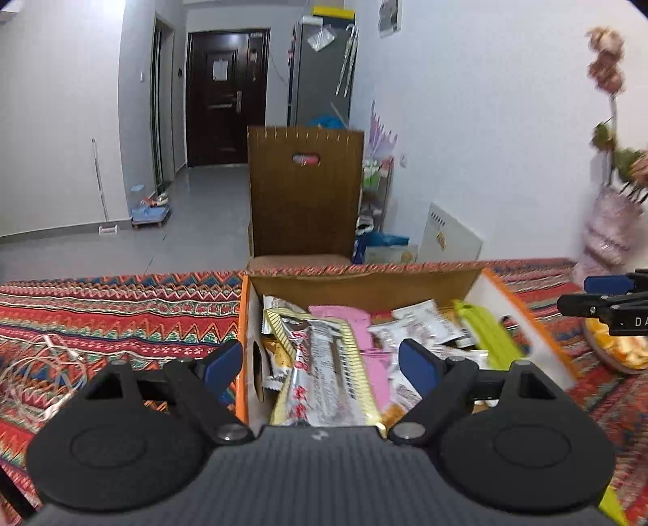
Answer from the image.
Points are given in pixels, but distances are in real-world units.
Going straight from pixel (153, 54) to pixel (209, 190) covers 1.7 meters.
Seen from the camera, pixel (173, 189) lies at a depth of 3.2 meters.
Comparing pixel (137, 40) with pixel (209, 190), the nearer to the camera is pixel (137, 40).
Between pixel (179, 72) and pixel (153, 54), the one that comes first in depth is pixel (153, 54).
The camera's distance to pixel (274, 256) comes out to 1.0 meters.
Pixel (301, 99) has a depth from the camera of 2.4 meters.
